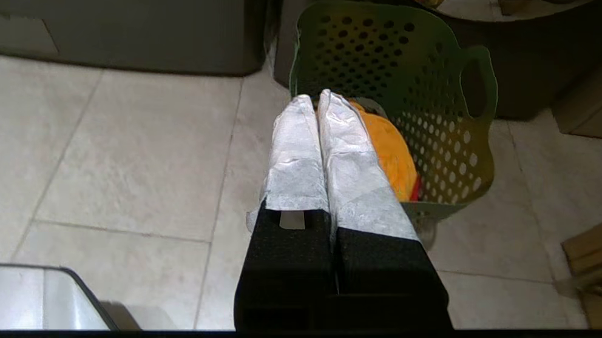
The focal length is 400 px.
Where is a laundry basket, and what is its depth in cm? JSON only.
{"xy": [428, 102], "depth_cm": 73.7}
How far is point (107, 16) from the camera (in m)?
0.807
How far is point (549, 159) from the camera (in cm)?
93.3
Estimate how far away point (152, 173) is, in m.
0.802
